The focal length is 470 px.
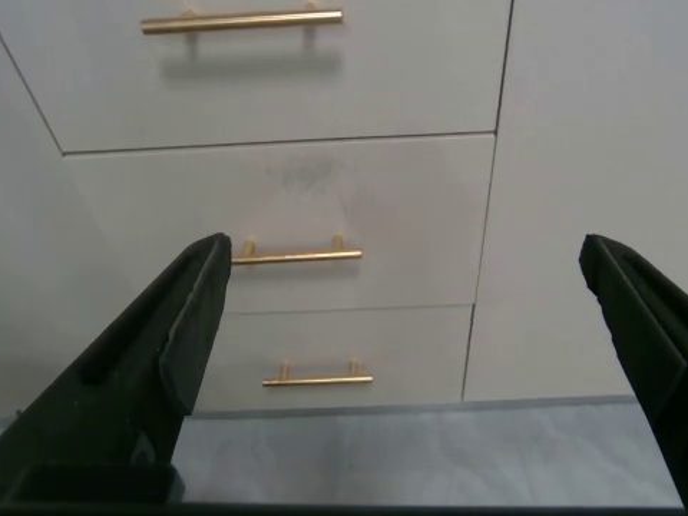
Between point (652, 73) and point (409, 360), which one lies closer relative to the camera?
point (652, 73)

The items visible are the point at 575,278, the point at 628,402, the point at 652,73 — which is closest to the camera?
the point at 652,73

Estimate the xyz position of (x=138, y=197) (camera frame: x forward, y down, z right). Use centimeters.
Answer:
(45.4, -5.8, -19.6)

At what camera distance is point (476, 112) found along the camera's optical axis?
38.6 centimetres

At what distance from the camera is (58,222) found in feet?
1.577

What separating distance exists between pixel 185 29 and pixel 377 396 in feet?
1.771

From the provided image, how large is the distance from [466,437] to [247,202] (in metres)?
0.520

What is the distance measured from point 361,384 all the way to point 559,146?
16.34 inches

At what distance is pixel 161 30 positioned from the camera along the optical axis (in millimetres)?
330

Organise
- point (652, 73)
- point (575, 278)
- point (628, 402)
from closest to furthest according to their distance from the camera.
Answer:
point (652, 73), point (575, 278), point (628, 402)

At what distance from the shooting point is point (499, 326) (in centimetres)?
57.6

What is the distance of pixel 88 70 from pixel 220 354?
1.225 ft

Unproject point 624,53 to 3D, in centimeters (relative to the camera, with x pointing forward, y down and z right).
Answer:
(34.8, -16.1, 22.0)

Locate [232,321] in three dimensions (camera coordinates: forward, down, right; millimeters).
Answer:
(577, 78, -135)

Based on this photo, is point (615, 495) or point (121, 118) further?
point (615, 495)

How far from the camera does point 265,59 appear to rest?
363 mm

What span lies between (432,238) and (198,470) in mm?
551

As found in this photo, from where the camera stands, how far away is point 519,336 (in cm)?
59.0

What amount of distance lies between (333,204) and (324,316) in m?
0.167

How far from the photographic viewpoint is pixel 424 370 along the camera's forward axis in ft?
2.101

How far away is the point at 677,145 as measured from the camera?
403 millimetres

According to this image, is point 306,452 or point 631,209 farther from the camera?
point 306,452

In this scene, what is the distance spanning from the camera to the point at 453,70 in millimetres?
363
